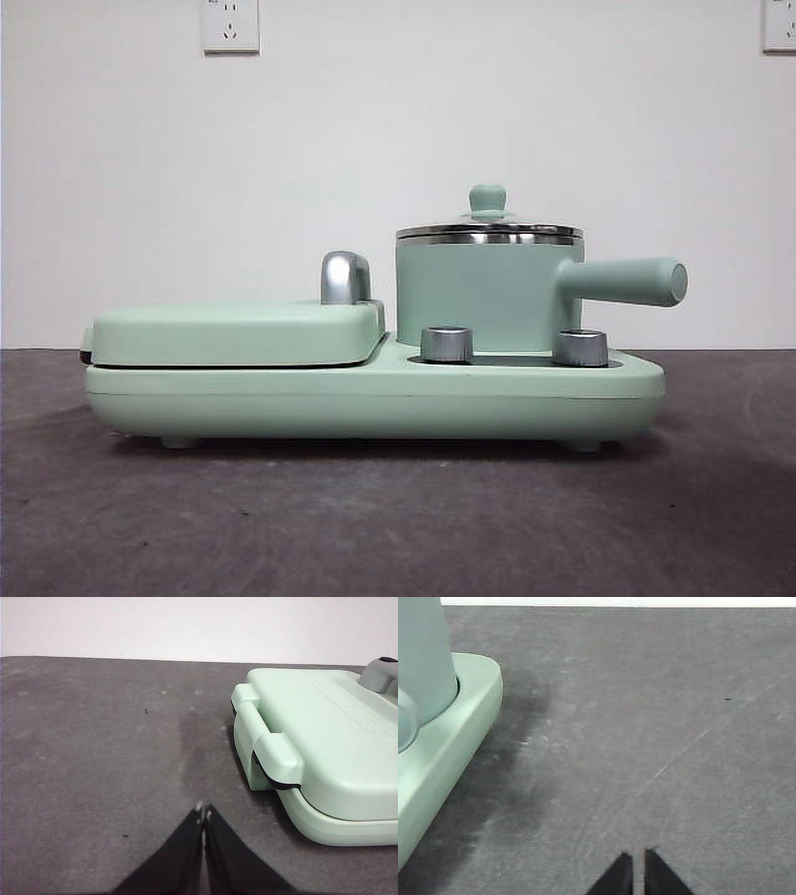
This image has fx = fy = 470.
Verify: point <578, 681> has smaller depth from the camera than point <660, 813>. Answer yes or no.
No.

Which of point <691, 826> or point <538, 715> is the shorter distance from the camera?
Point <691, 826>.

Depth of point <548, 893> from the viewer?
25.9 centimetres.

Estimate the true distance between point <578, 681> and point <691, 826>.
23.7 centimetres.

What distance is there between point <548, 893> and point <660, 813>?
9.1 centimetres.

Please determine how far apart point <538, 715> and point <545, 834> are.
15.4 centimetres.

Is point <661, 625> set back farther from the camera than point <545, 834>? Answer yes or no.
Yes.

